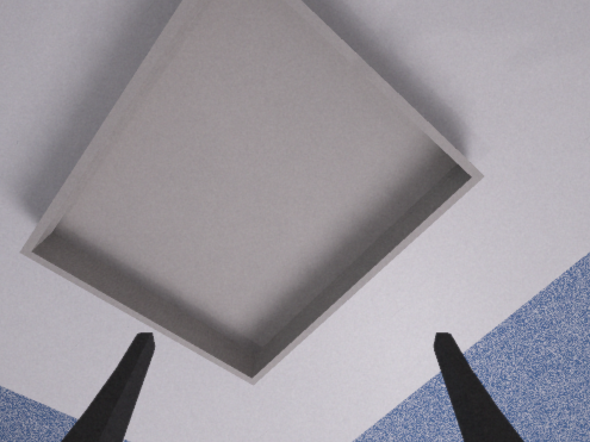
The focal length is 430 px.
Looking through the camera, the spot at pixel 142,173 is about 0.32 m away.
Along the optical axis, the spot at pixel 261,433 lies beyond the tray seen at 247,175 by 0.14 m.
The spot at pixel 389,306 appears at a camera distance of 0.37 m.
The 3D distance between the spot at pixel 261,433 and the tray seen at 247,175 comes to 0.29 m.
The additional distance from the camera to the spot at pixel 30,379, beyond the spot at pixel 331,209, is 0.09 m.
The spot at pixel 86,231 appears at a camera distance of 0.34 m.
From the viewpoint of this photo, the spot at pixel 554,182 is 0.32 m away.
